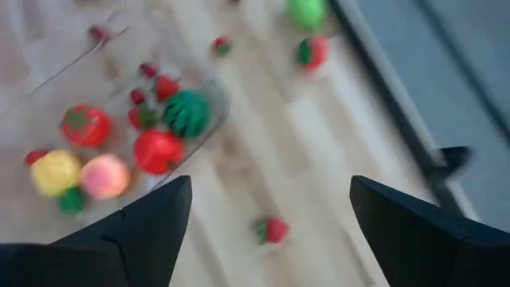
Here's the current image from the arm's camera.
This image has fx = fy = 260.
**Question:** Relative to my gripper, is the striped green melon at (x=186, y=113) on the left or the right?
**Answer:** Left, that's it.

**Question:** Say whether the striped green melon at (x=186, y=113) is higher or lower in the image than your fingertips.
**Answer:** In the image, the striped green melon at (x=186, y=113) appears higher than the fingertips.

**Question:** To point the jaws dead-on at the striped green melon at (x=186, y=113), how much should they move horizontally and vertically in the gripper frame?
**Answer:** Move 91mm to the left and 21mm down.

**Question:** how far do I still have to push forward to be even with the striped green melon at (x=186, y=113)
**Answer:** Approximately 205mm.

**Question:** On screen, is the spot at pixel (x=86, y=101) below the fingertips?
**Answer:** No.

